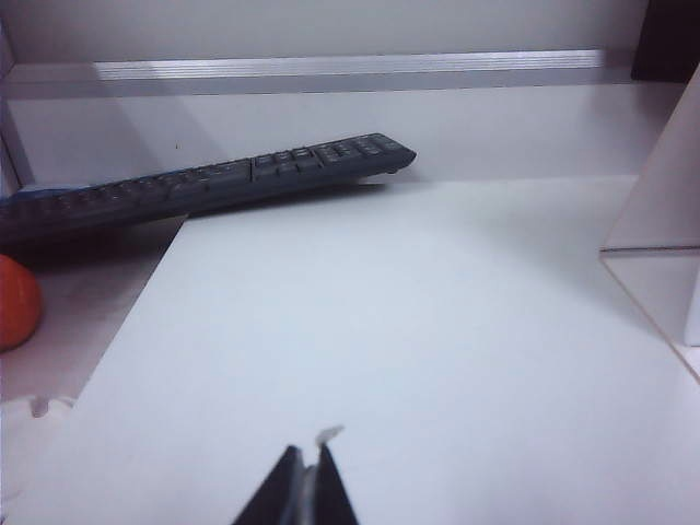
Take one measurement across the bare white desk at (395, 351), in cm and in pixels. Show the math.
Real size: about 31.3 cm
Endpoints: (108, 351), (666, 351)
Apparent size = 666 - 108 = 558 px
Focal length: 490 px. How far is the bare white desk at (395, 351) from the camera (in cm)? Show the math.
Distance = focal length * real size / apparent size = 490 * 31.3 / 558 = 27.5 cm
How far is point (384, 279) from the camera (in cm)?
34.7
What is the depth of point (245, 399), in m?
0.251
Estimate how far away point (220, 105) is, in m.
0.528
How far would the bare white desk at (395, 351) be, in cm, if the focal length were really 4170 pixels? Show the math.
Distance = focal length * real size / apparent size = 4170 * 31.3 / 558 = 233.9 cm
